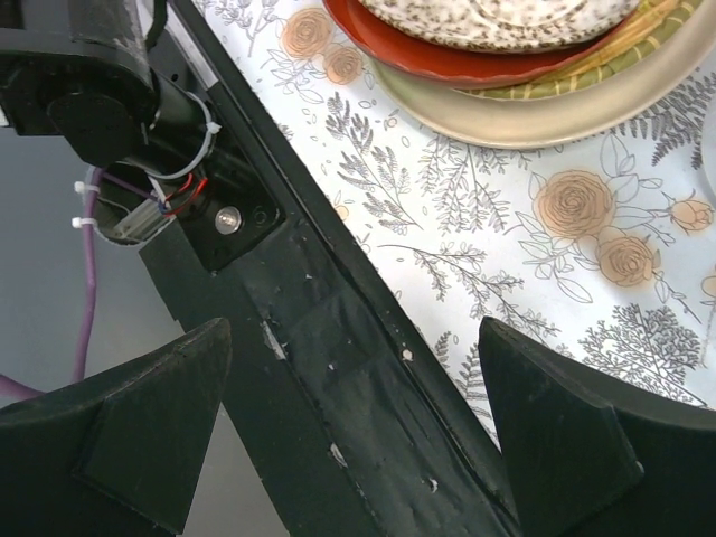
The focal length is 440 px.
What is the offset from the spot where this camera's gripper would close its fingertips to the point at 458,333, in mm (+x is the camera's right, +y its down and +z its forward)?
(59, 16, 106)

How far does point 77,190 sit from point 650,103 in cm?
40.0

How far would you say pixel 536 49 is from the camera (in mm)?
215

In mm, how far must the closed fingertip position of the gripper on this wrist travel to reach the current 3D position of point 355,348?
129

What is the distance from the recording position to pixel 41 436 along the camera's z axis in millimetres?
61

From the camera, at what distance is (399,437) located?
0.260 m

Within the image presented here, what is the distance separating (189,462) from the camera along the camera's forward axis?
11.2 centimetres

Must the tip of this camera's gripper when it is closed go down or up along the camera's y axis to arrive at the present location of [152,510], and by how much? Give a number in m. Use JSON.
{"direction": "down", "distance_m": 0.032}

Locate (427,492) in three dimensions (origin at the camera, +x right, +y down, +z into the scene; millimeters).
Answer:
(40, 126, 252)

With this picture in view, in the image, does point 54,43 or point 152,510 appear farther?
point 54,43

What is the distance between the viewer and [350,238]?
11.17 inches

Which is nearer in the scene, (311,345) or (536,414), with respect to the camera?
(536,414)

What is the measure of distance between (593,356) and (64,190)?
409 millimetres

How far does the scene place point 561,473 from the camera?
0.289 feet

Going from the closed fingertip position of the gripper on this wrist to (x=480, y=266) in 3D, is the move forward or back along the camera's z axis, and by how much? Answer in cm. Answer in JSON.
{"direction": "forward", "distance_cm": 10.7}

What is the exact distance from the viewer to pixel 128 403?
0.272ft

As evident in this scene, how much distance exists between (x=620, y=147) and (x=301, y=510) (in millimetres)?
283

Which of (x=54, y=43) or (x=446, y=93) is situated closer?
(x=54, y=43)

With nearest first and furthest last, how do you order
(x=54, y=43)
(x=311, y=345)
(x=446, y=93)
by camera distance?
(x=54, y=43) → (x=446, y=93) → (x=311, y=345)

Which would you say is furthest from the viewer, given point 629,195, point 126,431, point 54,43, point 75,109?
point 629,195

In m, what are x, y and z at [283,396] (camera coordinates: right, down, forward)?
(-0.048, 0.079, 0.283)

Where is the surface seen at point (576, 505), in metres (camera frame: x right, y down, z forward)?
(0.041, 0.044, 0.082)

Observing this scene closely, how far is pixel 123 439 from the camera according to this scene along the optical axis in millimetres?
81

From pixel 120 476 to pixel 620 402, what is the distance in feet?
0.302

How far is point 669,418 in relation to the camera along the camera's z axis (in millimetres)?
67

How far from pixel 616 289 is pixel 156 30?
0.349 meters

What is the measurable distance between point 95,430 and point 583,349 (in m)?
0.232
